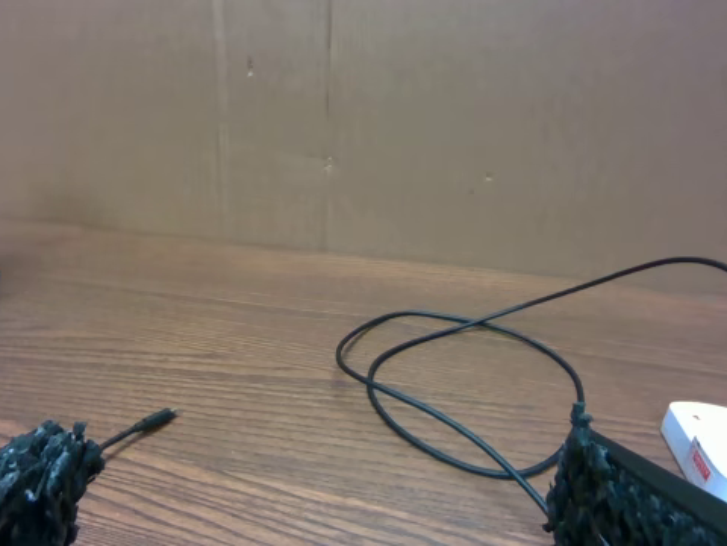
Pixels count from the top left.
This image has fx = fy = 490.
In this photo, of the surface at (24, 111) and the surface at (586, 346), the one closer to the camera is the surface at (586, 346).
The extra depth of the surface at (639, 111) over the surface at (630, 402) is 0.130 m.
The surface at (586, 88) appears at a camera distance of 0.536 m.
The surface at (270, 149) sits 0.621 m from the camera.
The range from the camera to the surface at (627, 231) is 0.586 m.
